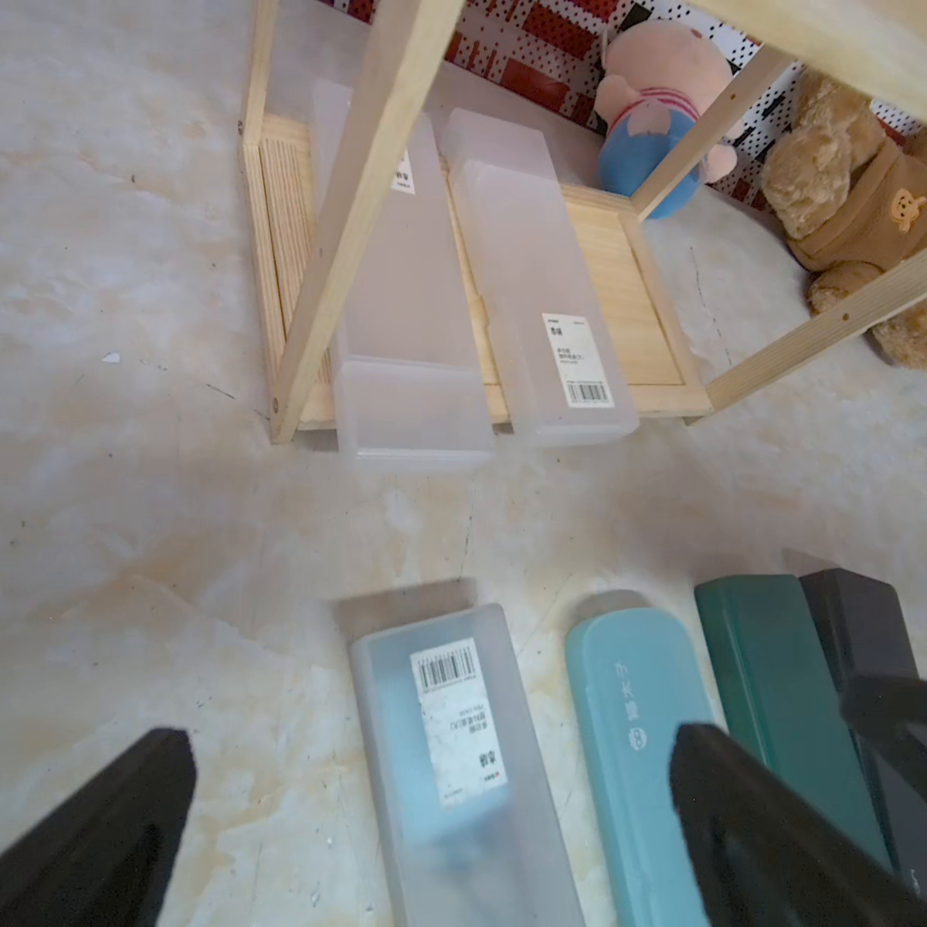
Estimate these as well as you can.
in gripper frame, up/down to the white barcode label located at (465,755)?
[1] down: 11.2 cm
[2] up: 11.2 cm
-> 1
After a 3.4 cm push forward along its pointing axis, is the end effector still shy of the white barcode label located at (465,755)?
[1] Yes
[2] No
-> 1
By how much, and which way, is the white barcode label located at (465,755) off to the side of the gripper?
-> right: 1.5 cm
